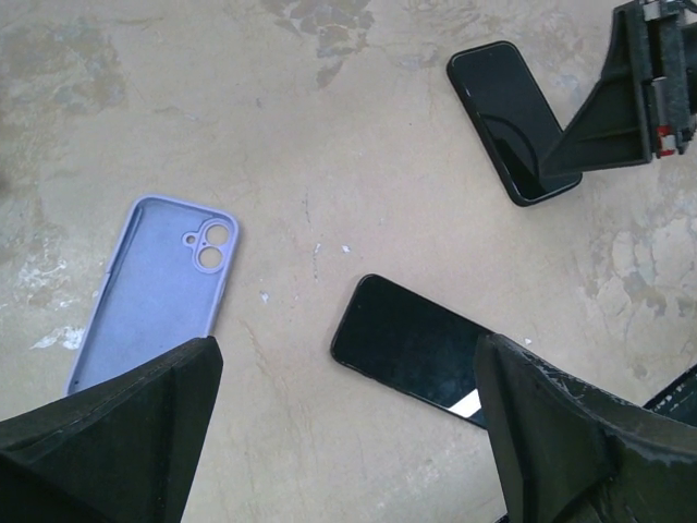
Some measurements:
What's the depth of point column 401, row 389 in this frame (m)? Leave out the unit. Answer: 0.335
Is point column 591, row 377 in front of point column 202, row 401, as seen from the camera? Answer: No
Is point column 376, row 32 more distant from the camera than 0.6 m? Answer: No
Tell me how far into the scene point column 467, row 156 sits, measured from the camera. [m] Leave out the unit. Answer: 0.399
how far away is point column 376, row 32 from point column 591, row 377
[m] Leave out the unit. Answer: 0.348
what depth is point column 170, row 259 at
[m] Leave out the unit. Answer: 0.332
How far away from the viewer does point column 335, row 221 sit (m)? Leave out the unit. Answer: 0.364
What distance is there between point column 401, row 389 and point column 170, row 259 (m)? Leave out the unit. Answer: 0.187
